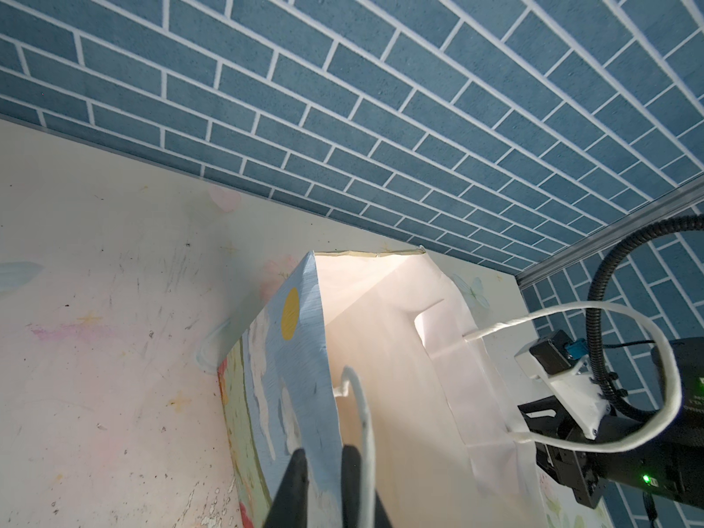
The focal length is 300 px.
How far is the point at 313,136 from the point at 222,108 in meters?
0.138

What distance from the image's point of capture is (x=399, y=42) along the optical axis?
1.313ft

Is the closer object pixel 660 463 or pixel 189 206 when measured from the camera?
pixel 660 463

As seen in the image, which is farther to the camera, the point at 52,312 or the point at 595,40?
the point at 595,40

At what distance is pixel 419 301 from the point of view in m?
0.199

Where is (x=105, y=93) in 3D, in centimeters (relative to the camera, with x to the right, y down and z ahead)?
(-33.6, -21.6, 38.9)

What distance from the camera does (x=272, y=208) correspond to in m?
0.536

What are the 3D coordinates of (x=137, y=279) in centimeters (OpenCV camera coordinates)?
(-27.7, 1.8, 35.6)

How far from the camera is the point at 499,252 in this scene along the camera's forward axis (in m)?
0.842

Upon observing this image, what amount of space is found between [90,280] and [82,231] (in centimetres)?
6.8

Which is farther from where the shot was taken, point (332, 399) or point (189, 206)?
point (189, 206)

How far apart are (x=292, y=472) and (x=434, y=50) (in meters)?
0.474

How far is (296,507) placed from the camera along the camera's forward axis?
0.211 ft

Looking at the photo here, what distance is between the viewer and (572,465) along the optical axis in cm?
27.6

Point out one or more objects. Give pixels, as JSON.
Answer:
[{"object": "bag", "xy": [392, 365]}, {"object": "handle", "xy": [597, 306]}]

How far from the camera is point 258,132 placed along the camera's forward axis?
0.468m

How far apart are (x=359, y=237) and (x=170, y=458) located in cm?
46.9

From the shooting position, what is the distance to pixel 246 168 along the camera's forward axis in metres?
0.515
